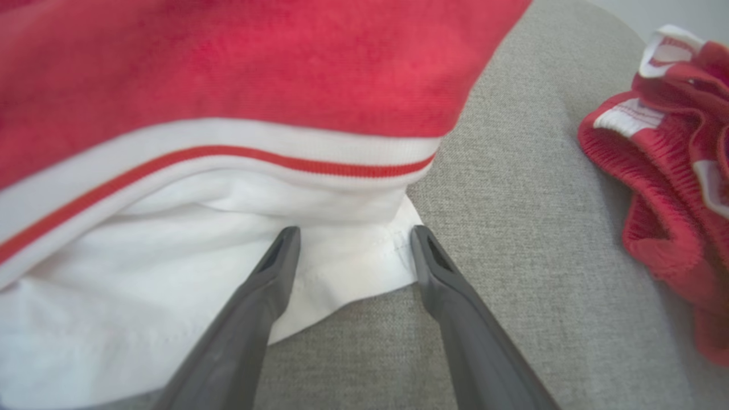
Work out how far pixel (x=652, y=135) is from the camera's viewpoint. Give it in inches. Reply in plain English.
Roughly 4.3 inches.

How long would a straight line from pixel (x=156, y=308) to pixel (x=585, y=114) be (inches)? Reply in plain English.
About 8.8 inches.

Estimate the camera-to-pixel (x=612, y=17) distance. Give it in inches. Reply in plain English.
10.3 inches or so.

